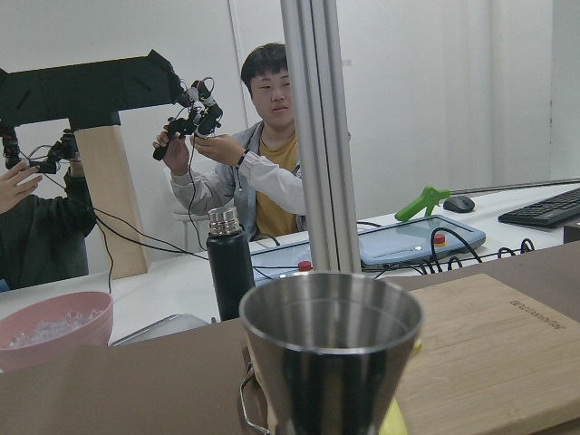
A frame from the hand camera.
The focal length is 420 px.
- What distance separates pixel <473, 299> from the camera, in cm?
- 50.7 cm
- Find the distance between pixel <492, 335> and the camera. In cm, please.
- 42.9 cm
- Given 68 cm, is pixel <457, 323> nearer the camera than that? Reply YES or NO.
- YES
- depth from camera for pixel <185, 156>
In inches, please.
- 48.8 in
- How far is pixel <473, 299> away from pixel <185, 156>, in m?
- 0.947 m
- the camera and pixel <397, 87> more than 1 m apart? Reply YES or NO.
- YES
